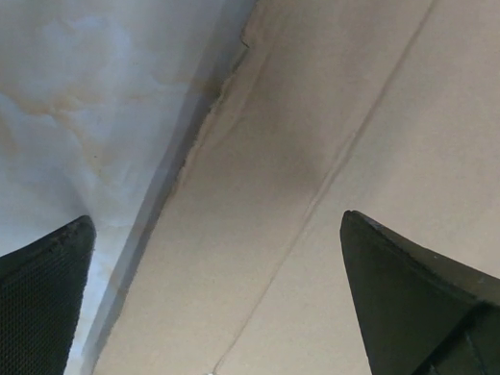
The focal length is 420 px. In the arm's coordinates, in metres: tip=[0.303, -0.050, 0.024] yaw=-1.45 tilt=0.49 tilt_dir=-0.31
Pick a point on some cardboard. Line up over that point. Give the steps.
Cardboard: pixel (416, 110)
Where the gripper would land: (211, 205)
Error right in the picture ≈ 0.081 m
Error up in the picture ≈ 0.034 m
Picture right, in the arm's axes = (cos(yaw), sin(yaw)) = (cos(-1.45), sin(-1.45)) = (0.121, -0.993)
Picture up, in the arm's axes = (-sin(yaw), cos(yaw)) = (0.993, 0.121)
Move = error right × picture right + error up × picture up = 0.081 × (0.121, -0.993) + 0.034 × (0.993, 0.121) = (0.044, -0.076) m
New position = tip + move = (0.303, -0.050) + (0.044, -0.076) = (0.347, -0.126) m
Length of the move = √(0.044² + (-0.076)²) = 0.088 m
Lined up before moving (within 0.02 m)? 0.088 ≥ 0.02, so no
